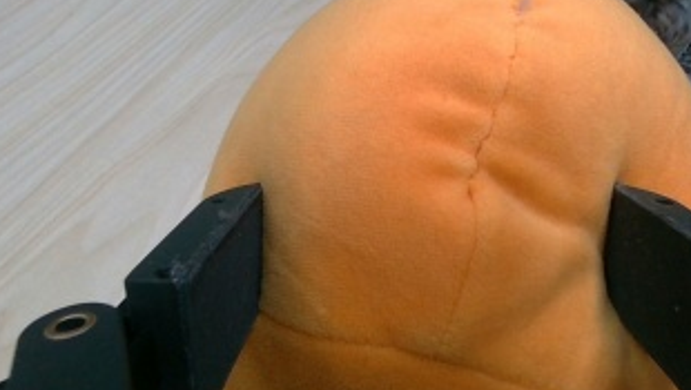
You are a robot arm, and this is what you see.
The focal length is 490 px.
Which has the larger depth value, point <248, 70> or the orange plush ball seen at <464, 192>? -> Point <248, 70>
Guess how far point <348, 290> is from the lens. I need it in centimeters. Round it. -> 9 cm
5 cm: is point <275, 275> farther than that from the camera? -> Yes
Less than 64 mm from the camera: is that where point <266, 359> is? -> No
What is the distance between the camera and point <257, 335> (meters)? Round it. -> 0.09 m
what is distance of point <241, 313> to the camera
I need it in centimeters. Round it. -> 8 cm
